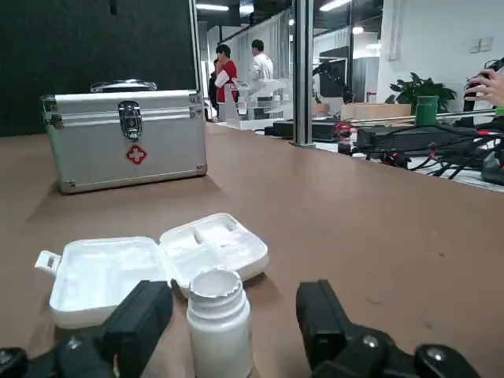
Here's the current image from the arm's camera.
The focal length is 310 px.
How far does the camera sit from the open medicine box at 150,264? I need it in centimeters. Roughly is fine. 25cm
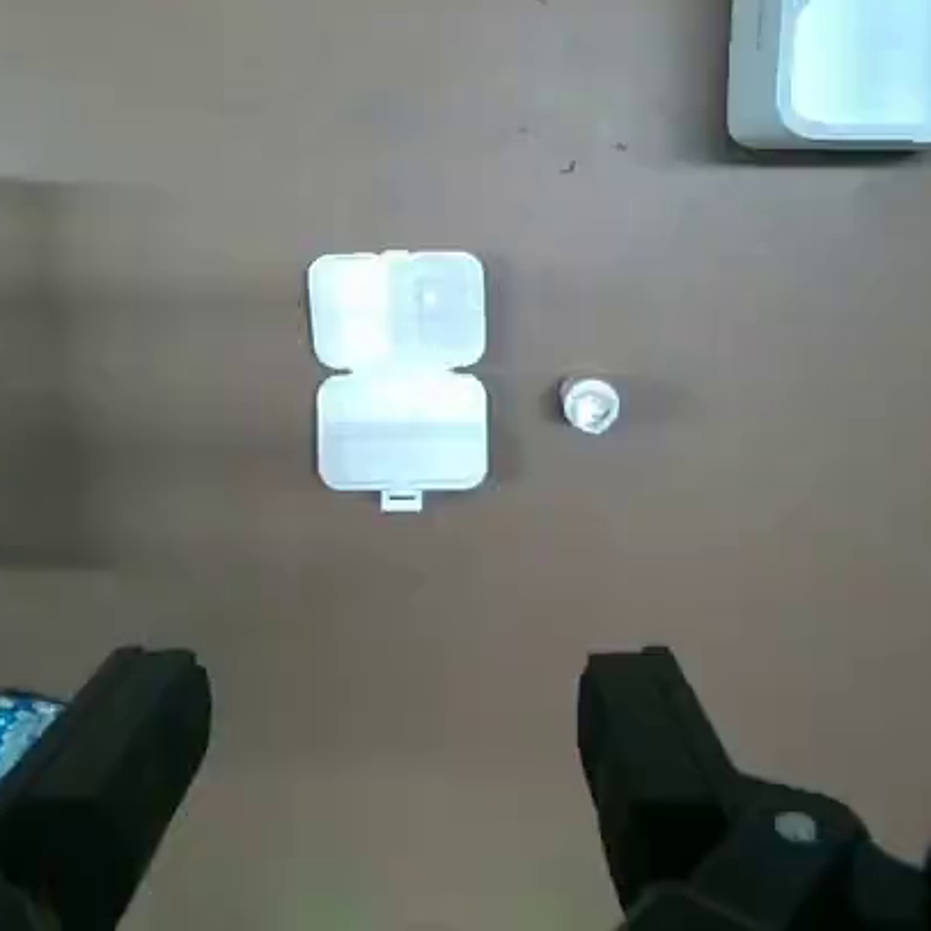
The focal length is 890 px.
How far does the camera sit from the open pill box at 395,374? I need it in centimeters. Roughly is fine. 58cm
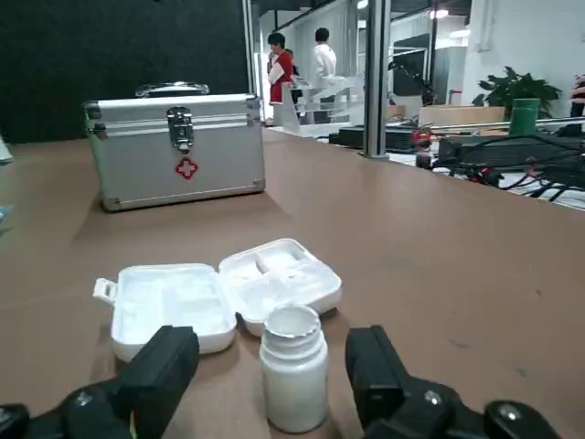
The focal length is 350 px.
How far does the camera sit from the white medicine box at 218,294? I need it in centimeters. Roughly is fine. 27cm
